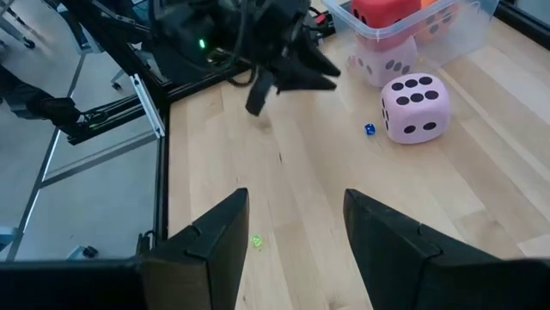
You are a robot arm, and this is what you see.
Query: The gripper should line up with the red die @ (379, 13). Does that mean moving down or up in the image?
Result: up
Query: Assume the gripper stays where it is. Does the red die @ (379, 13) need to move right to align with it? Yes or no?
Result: no
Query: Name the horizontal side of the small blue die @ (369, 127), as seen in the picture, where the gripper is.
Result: left
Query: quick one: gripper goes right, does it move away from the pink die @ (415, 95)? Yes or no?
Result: no
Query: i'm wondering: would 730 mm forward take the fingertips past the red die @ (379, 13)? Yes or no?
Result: yes
